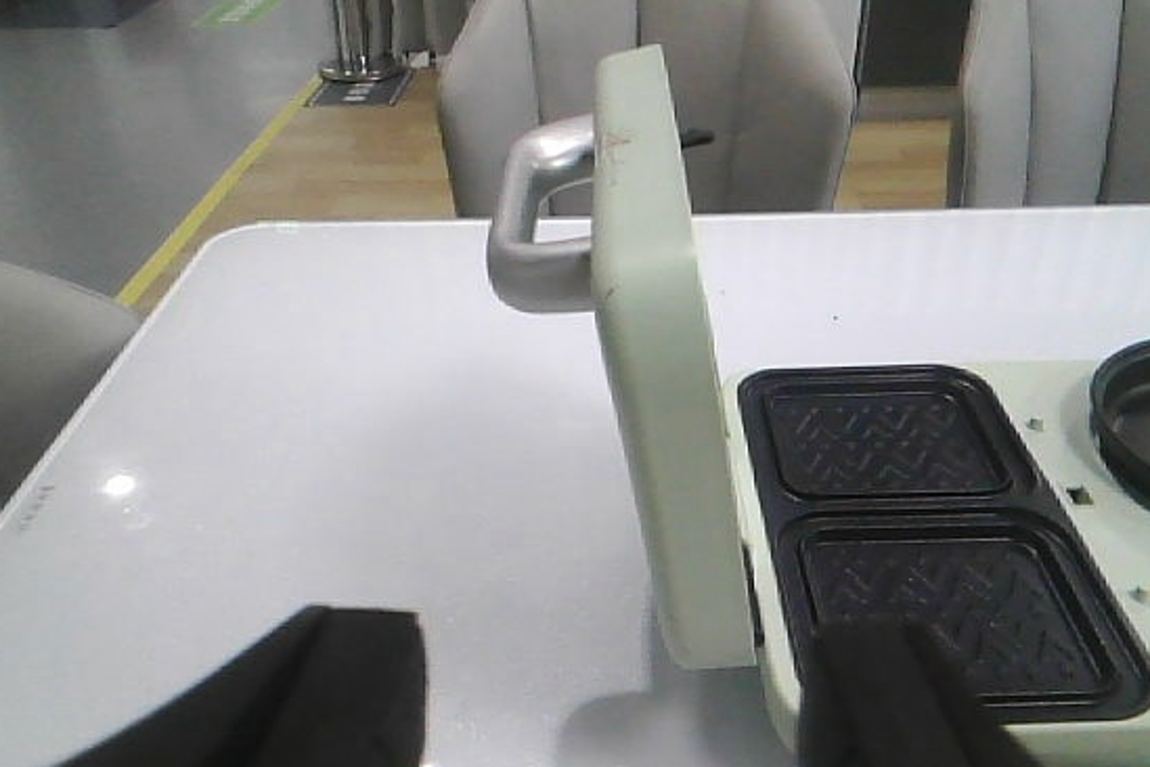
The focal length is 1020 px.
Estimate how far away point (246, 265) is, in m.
0.842
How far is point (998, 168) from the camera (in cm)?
125.4
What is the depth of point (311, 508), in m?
0.588
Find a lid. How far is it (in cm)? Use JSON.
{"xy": [646, 265], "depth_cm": 28.8}
